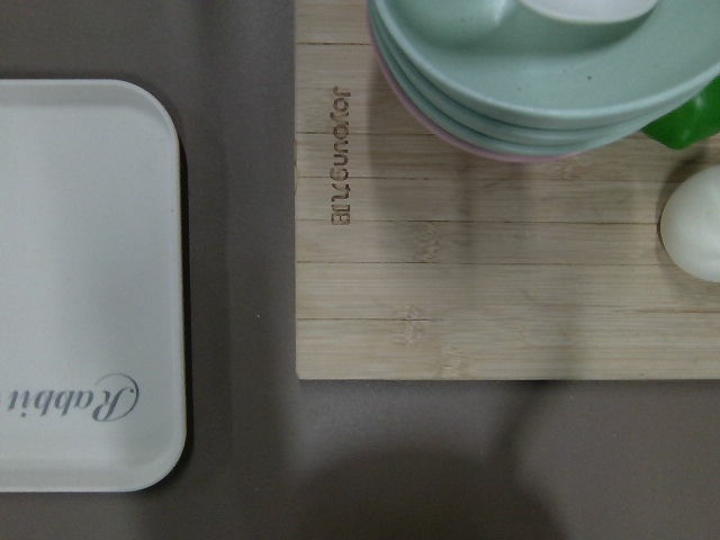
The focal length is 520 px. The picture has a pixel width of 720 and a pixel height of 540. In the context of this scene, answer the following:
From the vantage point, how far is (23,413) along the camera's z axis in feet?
0.98

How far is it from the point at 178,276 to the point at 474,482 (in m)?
0.21

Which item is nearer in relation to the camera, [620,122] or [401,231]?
[620,122]

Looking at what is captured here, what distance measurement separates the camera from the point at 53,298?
292 mm

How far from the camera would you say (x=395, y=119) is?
0.895ft

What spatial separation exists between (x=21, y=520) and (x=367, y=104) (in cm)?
31.0

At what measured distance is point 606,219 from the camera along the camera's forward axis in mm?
280

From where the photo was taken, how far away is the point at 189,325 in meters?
0.30

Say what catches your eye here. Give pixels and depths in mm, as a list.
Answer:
- wooden board (505, 280): 282 mm

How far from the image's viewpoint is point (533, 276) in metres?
0.28

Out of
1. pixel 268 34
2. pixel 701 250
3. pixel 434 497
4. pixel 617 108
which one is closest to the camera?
pixel 617 108

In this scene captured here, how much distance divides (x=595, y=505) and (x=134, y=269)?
11.93 inches

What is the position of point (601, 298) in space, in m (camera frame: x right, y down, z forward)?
(0.131, 0.017, 0.284)

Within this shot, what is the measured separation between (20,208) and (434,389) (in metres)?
0.25

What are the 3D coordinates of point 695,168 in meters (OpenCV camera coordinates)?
(0.180, -0.054, 0.279)

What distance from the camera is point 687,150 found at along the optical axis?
0.28 metres

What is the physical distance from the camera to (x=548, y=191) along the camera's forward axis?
10.95 inches
